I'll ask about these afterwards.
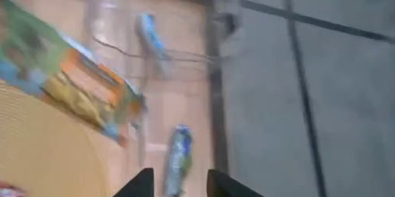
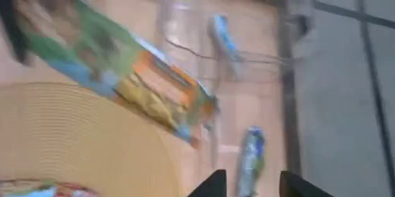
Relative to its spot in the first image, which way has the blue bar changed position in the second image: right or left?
right
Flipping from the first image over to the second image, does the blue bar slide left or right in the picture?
right
